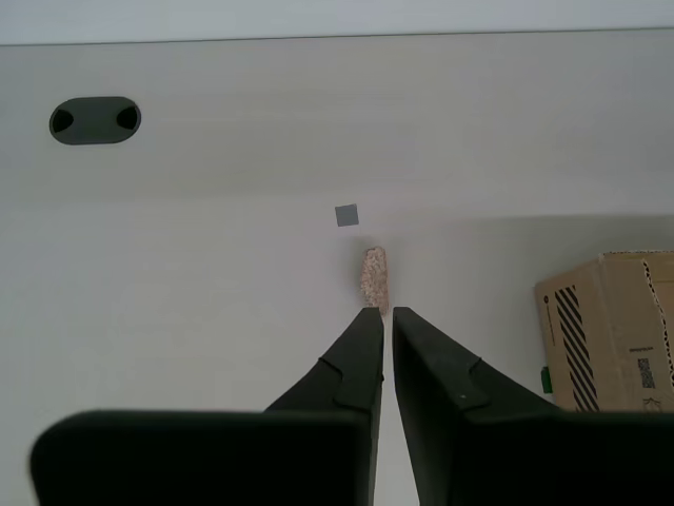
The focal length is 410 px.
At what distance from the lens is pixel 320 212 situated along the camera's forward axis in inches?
17.34

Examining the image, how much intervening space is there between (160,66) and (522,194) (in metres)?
0.437

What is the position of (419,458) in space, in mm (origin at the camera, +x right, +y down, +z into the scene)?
(15, 39, 80)

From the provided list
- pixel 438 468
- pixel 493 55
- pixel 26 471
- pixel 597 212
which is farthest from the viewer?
pixel 493 55

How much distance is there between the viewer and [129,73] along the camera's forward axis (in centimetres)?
47.6

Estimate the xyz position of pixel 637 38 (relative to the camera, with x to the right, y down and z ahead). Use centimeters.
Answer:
(35.9, -26.7, 50.3)

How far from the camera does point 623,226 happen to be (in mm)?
446

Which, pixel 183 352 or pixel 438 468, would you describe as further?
pixel 183 352

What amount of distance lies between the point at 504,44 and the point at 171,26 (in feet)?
1.290

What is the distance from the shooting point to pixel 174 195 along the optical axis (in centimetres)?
44.1

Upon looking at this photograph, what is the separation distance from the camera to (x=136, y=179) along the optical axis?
17.48 inches

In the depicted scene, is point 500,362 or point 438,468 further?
point 500,362

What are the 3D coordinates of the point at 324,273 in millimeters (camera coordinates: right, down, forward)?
(-20, 17, 425)

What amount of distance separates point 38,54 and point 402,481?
609 mm

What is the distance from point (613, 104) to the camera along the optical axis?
480 mm

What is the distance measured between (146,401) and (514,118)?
489 mm

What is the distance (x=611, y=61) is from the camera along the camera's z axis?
49.4 centimetres

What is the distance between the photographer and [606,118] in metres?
0.476

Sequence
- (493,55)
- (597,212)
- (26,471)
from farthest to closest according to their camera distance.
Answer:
(493,55)
(597,212)
(26,471)

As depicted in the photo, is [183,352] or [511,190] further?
[511,190]

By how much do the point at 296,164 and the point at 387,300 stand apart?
17.8cm

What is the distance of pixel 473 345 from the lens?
1.352 feet

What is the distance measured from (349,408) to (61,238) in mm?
472
